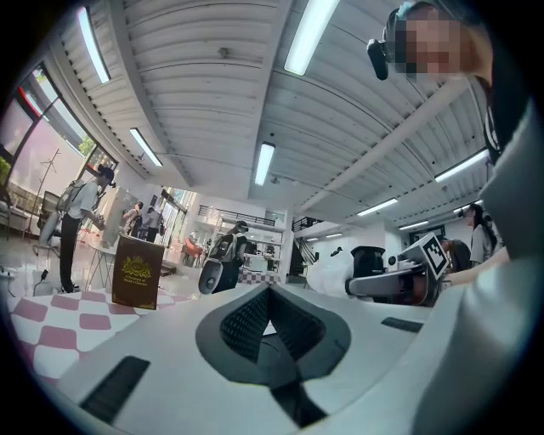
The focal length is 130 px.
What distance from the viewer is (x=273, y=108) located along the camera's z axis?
149.4 cm

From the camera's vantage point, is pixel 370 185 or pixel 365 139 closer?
pixel 365 139

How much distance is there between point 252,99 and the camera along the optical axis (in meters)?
1.387

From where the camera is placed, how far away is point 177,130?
1.877 meters

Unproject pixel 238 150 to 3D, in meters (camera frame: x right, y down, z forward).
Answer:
(-0.686, -1.340, 2.384)

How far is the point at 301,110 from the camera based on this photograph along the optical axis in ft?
4.827

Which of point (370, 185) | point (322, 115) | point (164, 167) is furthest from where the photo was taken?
point (164, 167)

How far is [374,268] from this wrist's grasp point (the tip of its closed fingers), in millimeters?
951

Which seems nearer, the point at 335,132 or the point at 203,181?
the point at 335,132

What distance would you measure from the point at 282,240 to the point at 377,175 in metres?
3.107

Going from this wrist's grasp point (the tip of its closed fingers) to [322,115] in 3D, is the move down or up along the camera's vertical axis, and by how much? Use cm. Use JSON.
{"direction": "up", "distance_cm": 149.9}

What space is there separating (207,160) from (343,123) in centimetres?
280.2

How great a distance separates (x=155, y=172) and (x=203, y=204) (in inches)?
78.34

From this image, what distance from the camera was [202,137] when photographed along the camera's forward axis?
2073 mm

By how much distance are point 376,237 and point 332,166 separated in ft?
12.764

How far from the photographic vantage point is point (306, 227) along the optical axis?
5.549 meters

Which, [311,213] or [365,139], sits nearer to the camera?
[365,139]

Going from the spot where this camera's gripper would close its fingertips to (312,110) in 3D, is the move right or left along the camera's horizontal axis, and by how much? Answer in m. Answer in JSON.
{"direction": "right", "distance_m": 0.548}

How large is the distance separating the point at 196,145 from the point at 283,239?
3402 millimetres

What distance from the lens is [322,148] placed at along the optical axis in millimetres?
2061

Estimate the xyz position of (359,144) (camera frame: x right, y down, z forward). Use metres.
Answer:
(1.475, -1.242, 1.765)

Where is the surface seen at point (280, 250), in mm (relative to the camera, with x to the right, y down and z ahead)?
(239, 1038, 3895)

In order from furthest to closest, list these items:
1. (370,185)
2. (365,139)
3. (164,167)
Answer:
(164,167), (370,185), (365,139)

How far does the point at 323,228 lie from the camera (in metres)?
5.225

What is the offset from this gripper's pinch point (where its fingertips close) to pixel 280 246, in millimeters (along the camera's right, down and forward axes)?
(234, 889, 3836)

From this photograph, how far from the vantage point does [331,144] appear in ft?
6.374

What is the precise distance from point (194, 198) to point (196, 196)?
137 mm
